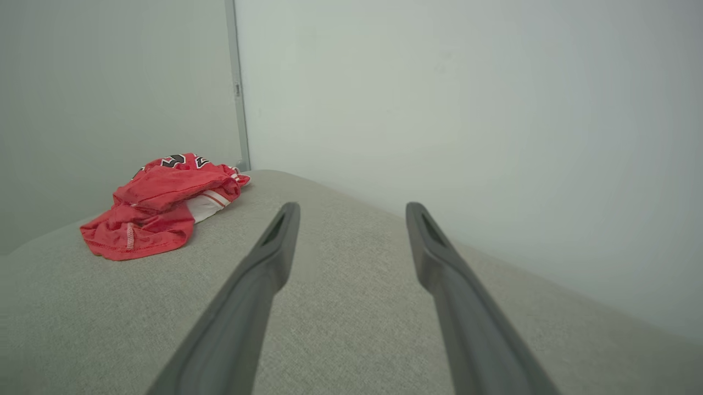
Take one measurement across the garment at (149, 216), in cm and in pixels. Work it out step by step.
Physical size ≈ 21.1 cm
Edge pixels: (104, 256), (211, 163)
Size in the image = √((211 − 104)² + (256 − 163)²) = 142 px
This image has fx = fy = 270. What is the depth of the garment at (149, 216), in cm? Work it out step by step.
Distance from the camera = focal length × physical size / size in the image = 270 × 21.1 / 142 = 40.1 cm
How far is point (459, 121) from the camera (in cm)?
52.9
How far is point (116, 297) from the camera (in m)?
0.283
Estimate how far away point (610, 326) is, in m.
0.292
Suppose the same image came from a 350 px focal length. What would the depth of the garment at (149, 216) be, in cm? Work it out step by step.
Distance from the camera = focal length × physical size / size in the image = 350 × 21.1 / 142 = 52.0 cm
